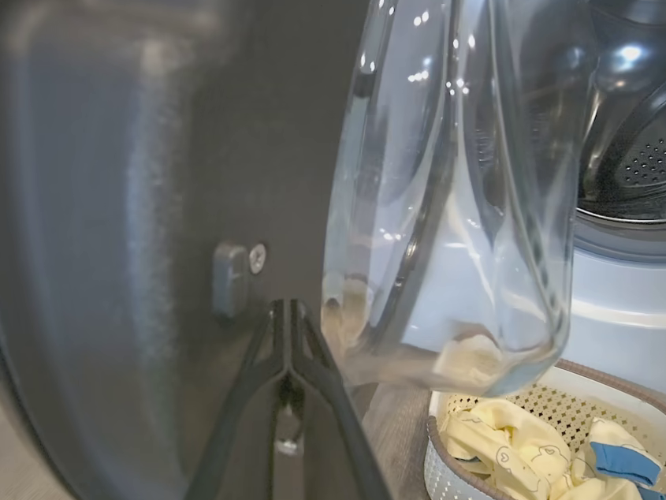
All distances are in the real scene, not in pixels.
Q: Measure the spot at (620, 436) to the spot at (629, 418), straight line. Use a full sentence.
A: The segment joining the spot at (620, 436) and the spot at (629, 418) has a length of 0.038 metres.
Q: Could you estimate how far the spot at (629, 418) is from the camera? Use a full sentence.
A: From where the picture was taken, the spot at (629, 418) is about 0.520 metres away.
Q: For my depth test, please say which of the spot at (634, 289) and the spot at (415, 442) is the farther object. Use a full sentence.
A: Looking at the spot at (634, 289) and the spot at (415, 442), the one further back is the spot at (415, 442).
